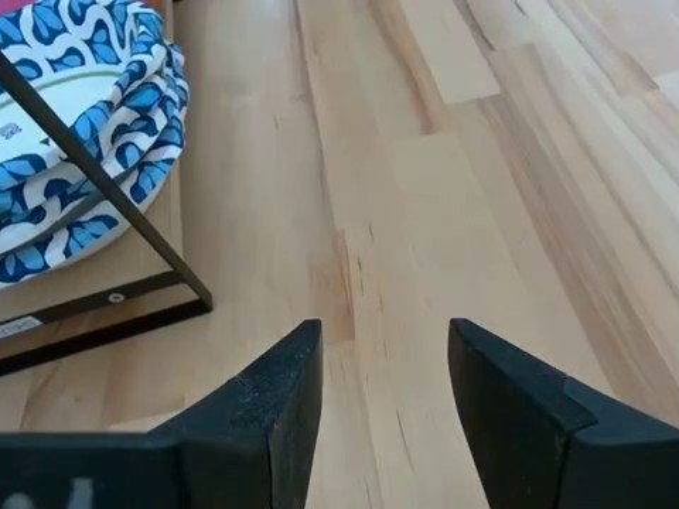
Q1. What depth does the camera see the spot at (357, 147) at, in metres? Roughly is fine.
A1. Roughly 0.32 m from the viewpoint.

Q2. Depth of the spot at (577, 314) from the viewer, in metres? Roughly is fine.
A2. Roughly 0.23 m.

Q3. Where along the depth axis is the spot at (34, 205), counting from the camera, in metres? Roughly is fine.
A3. The depth is 0.17 m.

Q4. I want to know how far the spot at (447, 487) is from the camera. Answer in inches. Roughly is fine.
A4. Around 8 in.

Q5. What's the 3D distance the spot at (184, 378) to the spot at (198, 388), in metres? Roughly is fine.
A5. Approximately 0.01 m.

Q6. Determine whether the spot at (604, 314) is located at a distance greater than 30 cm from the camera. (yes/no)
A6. no

